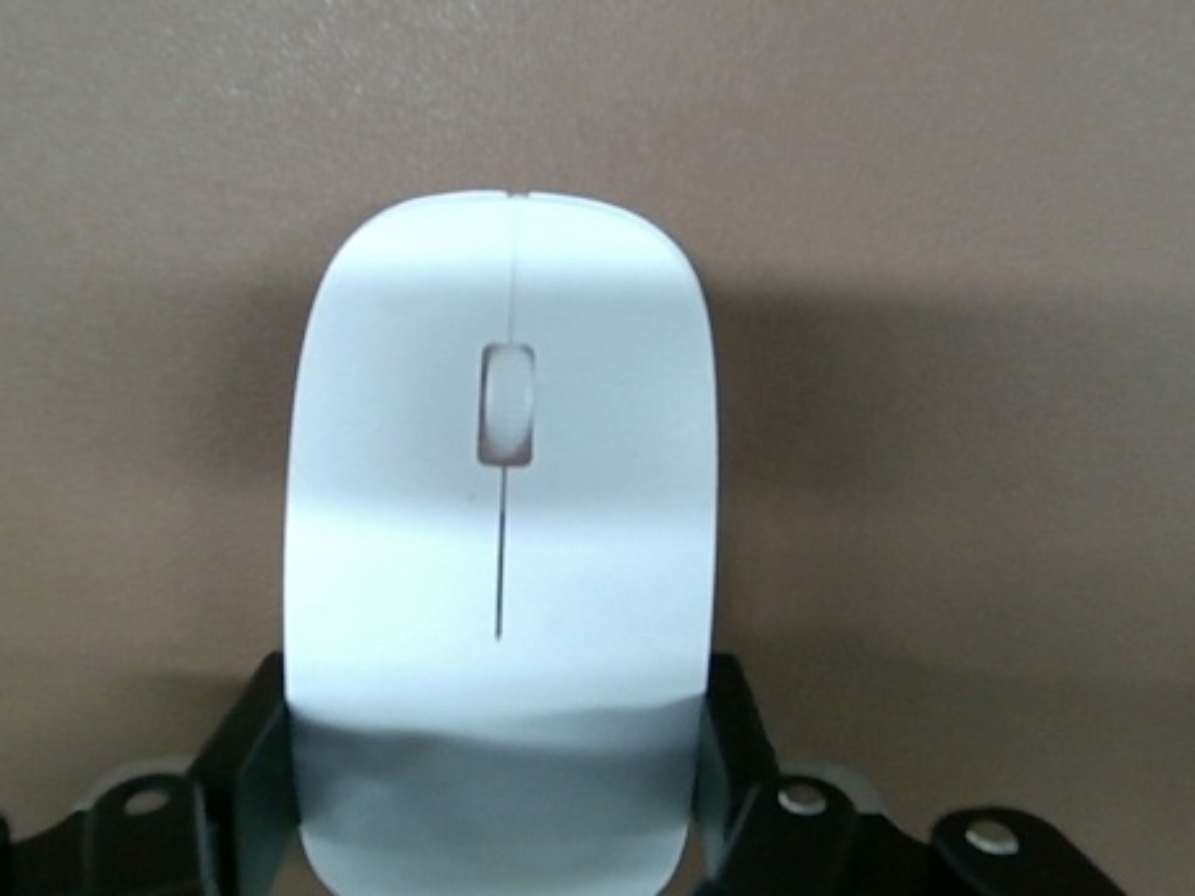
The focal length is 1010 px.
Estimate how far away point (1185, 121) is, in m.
0.155
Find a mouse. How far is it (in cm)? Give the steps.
Location: (498, 522)
Edge pixels: (285, 561), (714, 561)
Apparent span = 714 − 285 = 429 px
True span ≈ 5.9 cm
Distance = focal length × true span / apparent span = 1010 × 5.9 / 429 = 13.9 cm
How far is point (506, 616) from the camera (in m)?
0.137
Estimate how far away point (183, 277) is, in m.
0.153
